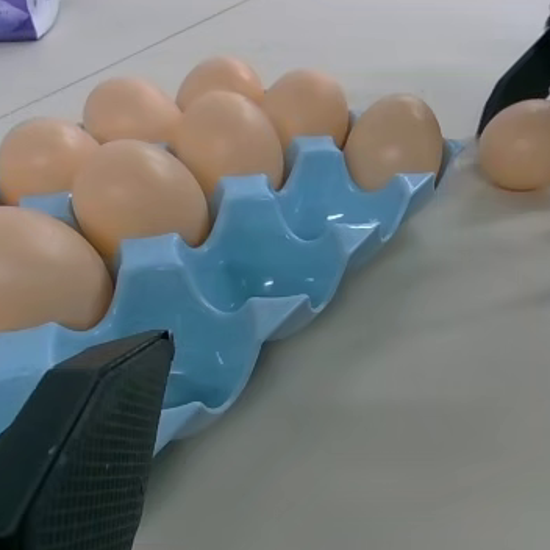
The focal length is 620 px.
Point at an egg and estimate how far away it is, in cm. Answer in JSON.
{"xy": [14, 271], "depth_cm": 15.7}
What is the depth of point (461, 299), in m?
0.236
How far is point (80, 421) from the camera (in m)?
0.067
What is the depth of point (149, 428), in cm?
9.0
